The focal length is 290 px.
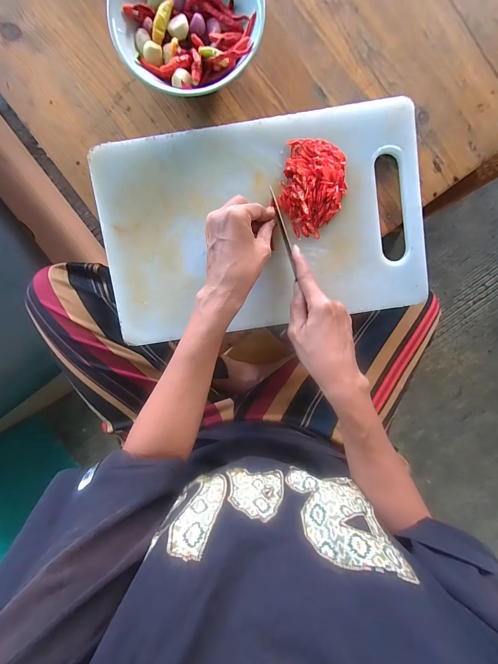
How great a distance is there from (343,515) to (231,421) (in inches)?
9.06

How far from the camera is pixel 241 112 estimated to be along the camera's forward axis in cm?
35.9

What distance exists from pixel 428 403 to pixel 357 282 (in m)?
0.887

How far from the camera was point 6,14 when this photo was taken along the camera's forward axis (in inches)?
13.45

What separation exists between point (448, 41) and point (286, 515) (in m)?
0.543

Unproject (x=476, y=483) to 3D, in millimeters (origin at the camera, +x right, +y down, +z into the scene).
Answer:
(815, 542, 1050)

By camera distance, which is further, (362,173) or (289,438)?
(289,438)

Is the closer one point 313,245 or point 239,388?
point 313,245

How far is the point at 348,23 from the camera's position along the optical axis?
1.134 feet

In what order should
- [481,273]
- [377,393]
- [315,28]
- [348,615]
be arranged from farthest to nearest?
[481,273], [377,393], [315,28], [348,615]

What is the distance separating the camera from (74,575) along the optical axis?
0.627 ft

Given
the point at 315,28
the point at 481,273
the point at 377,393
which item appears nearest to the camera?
the point at 315,28

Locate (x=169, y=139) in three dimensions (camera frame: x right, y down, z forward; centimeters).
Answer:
(-9.6, -23.1, 35.2)

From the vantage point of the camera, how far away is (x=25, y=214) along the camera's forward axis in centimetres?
62.6

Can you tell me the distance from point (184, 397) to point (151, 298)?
0.471 feet

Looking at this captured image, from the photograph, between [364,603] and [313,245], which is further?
[313,245]

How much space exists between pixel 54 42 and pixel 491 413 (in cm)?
145.5

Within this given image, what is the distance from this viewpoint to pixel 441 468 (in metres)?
1.062

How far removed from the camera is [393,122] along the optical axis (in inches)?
13.71

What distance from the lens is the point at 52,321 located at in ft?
1.368

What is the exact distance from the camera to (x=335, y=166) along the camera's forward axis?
341 millimetres

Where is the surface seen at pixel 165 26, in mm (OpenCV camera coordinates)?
(-87, -322, 308)

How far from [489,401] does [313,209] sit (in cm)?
112.2
